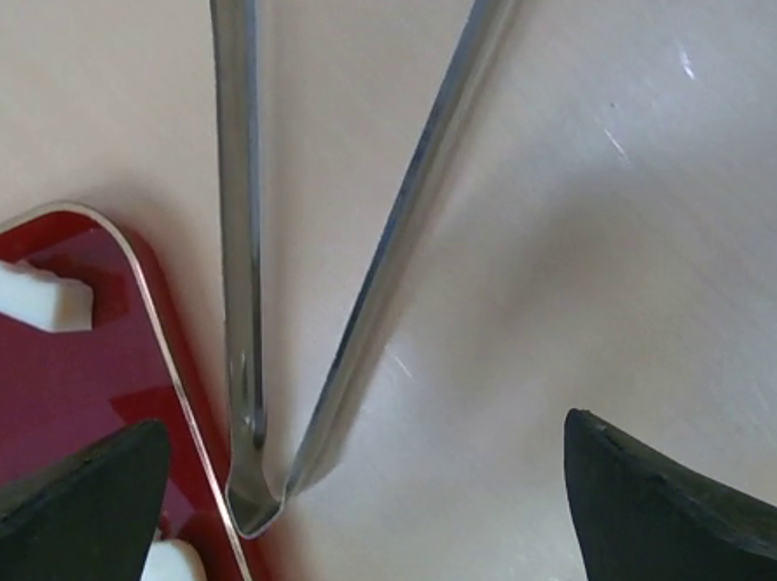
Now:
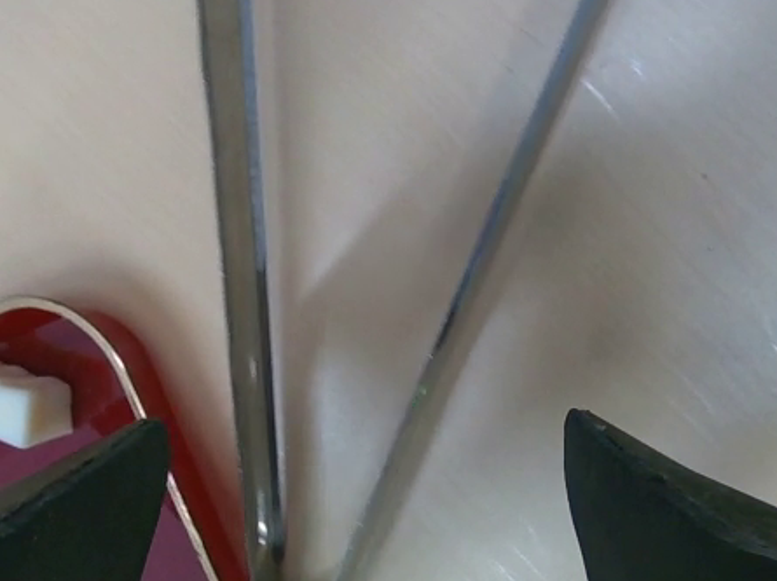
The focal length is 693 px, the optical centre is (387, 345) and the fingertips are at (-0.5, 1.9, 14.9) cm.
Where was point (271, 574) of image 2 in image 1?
[251, 457]
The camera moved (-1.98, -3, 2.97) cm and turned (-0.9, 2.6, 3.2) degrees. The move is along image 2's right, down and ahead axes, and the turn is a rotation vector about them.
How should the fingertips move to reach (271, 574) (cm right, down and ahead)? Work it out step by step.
Match in image 1: (251, 457)
Lens distortion: small
Without the rotation = (251, 457) rotated by (0.9, -2.6, -3.2) degrees = (225, 455)
Shift in y = 455 - 574 = -119 px
Pixels from centre = 455 - 345 = 110 px
Depth = (focal length * move down - pixels from centre * move ahead) / shift = (693 * (-3) - 110 * 2.97) / (-119) = (-2079 - 326.7) / (-119) = -2405.7 / (-119) = 20.2 cm
Right of the camera = (x - centre x) * depth / focal length = (271 - 387) * 20.2 / 693 = -3.4 cm
Down from the camera = (y - centre y) * depth / focal length = (574 - 345) * 20.2 / 693 = 6.7 cm
Offset = (right, down, depth) - fingertips = (-3.4, 6.7, 20.2) - (-0.5, 1.9, 14.9) = (-2.9, 4.8, 5.3) cm
Would the fingertips close on that exact spot? no
